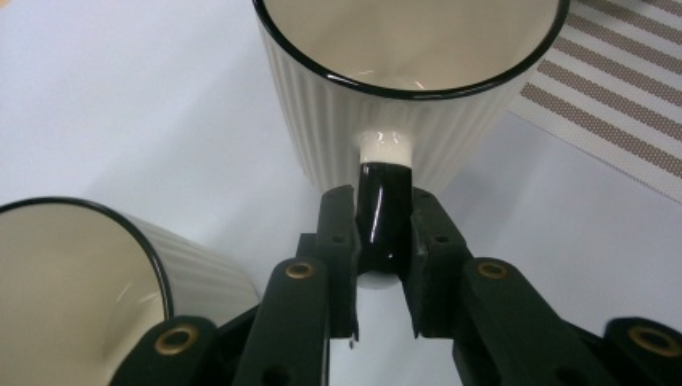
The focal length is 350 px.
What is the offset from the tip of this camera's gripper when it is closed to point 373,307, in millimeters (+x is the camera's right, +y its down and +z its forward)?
(7, 54, 70)

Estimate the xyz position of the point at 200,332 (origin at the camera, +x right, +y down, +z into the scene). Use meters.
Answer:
(-0.023, 0.024, 0.058)

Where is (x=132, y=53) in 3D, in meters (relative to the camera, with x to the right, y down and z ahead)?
(-0.149, -0.100, 0.248)

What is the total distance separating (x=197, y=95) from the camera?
23.3cm

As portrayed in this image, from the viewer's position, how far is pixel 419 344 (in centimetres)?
17.6

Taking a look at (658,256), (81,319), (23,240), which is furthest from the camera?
(658,256)

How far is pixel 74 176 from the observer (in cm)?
21.9

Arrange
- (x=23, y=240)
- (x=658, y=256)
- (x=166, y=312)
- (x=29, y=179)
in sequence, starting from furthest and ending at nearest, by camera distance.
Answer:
1. (x=29, y=179)
2. (x=658, y=256)
3. (x=23, y=240)
4. (x=166, y=312)

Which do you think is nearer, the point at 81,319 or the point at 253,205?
the point at 81,319

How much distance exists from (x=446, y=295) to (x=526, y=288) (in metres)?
0.016

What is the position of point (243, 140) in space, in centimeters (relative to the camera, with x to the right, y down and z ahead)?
(-6.0, -3.3, 22.0)

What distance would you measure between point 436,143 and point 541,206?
144 mm

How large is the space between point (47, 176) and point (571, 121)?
329mm

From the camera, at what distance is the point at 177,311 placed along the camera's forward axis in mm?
96

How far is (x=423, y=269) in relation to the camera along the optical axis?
0.074 meters

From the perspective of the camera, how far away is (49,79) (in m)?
0.245

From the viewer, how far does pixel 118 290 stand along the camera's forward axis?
174 millimetres

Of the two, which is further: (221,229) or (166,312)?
(221,229)

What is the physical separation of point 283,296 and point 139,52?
0.258m

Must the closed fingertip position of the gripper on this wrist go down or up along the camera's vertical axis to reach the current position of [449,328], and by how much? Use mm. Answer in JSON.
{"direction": "down", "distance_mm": 24}

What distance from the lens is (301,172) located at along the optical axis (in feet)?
0.690

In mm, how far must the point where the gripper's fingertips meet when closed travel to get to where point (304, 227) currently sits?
92

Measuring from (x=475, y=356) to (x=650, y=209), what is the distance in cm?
19.2

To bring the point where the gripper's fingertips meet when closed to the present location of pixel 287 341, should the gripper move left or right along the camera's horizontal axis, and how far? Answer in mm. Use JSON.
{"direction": "left", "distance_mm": 19}

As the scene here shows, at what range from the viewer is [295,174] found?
0.210 meters

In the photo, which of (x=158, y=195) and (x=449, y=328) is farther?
(x=158, y=195)

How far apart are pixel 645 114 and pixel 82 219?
0.293m
